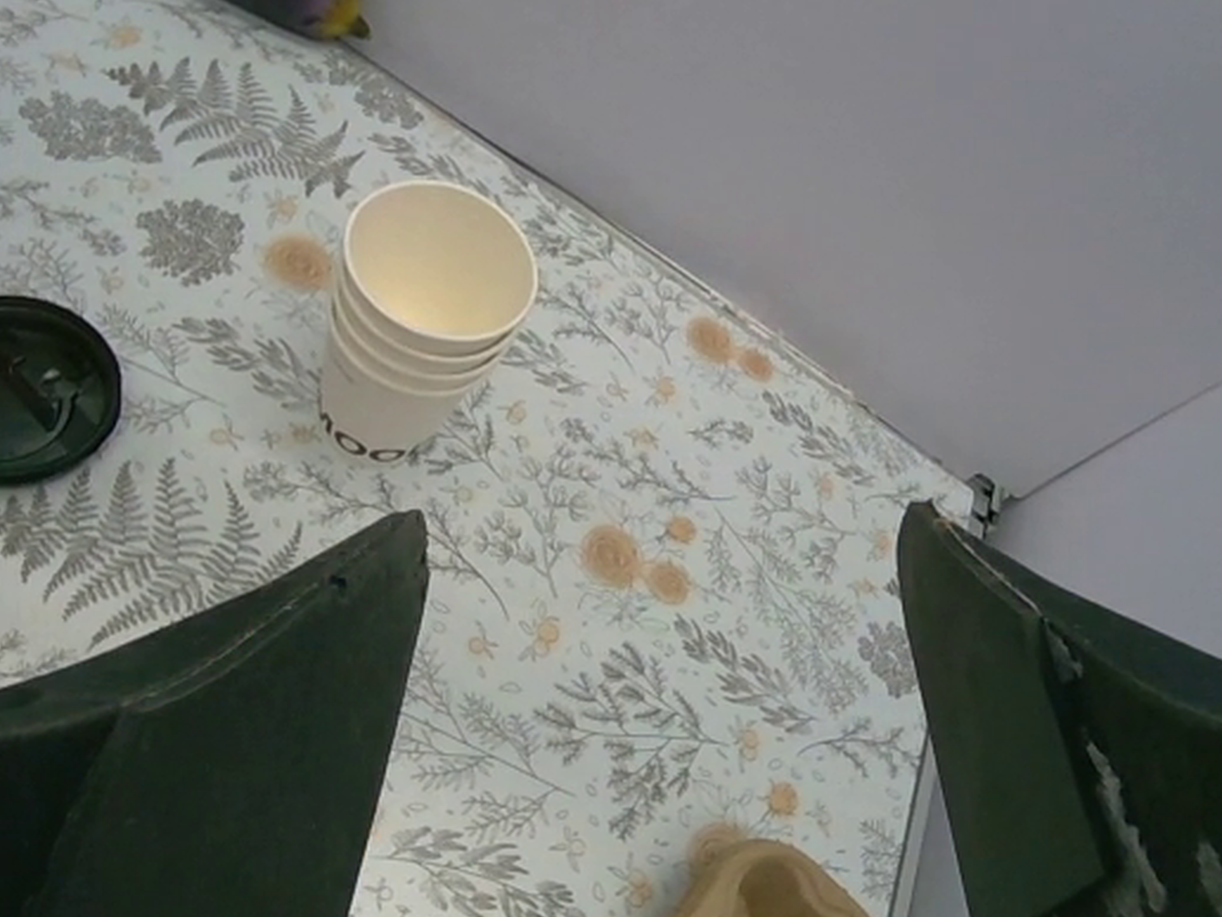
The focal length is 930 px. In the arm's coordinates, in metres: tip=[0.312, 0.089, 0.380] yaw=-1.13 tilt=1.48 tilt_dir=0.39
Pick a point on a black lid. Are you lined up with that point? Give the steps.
Black lid: at (15, 377)
Going straight down, the gripper lands at: (311, 861)
Error right in the image: about -0.183 m
Error up in the image: about 0.195 m
Image right, in the arm's axes = (cos(yaw), sin(yaw)) = (cos(-1.13), sin(-1.13)) = (0.427, -0.904)
Image up, in the arm's axes = (-sin(yaw), cos(yaw)) = (0.904, 0.427)
Move = error right * image right + error up * image up = -0.183 * (0.427, -0.904) + 0.195 * (0.904, 0.427) = (0.098, 0.249) m
Target = tip + move = (0.312, 0.089) + (0.098, 0.249) = (0.410, 0.338) m
Length of the move = sqrt(0.098^2 + 0.249^2) = 0.268 m
Lined up (within 0.02 m)? 0.268 >= 0.02, so no
